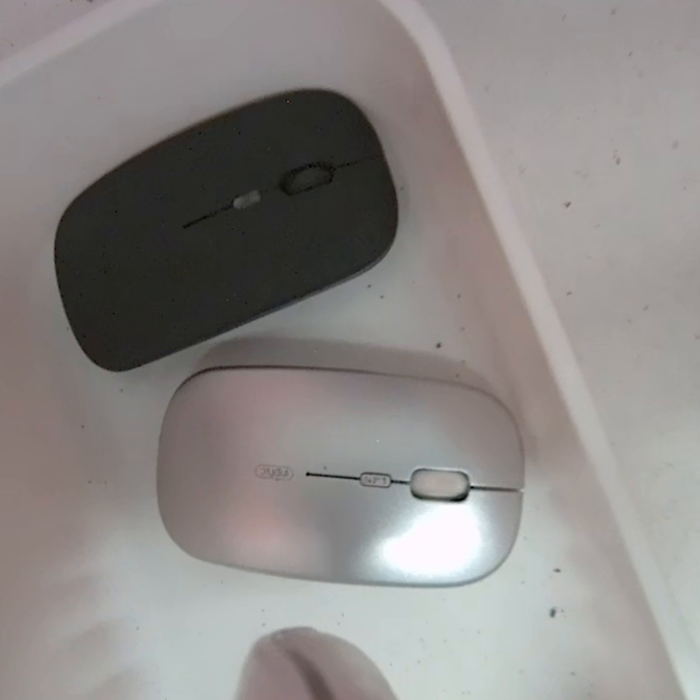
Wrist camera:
The real width of the black mouse at (255, 208) is roughly six centimetres.
The estimate for the length of the silver mouse at (330, 477) is eleven centimetres.
The real-world length of the black mouse at (255, 208) comes to approximately eleven centimetres.
